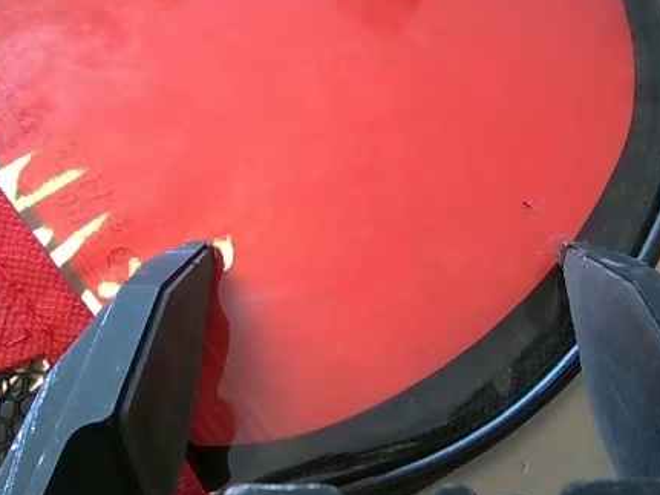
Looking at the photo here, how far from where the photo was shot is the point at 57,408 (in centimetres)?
7.5

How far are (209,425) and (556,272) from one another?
0.08 m

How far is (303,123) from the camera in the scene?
0.451 ft

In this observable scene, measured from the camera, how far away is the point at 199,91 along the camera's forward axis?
141mm

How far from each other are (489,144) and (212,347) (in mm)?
75

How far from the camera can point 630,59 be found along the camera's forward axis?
0.14 m

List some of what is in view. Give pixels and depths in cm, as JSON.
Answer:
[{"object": "ping-pong paddle", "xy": [303, 141], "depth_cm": 13.6}]

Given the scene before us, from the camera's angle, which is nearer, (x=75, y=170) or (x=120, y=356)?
(x=120, y=356)

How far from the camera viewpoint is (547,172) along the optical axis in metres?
0.13

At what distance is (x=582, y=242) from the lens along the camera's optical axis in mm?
120

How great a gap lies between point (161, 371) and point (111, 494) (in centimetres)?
1.8

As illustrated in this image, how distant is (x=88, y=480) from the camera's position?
73 mm

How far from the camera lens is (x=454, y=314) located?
0.12m

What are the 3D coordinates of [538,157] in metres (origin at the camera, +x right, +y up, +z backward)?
(0.047, 0.020, -0.134)

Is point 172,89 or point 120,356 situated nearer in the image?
point 120,356

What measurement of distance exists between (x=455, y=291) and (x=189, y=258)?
0.05m

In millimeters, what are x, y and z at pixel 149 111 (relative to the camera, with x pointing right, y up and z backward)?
(-42, 32, -139)
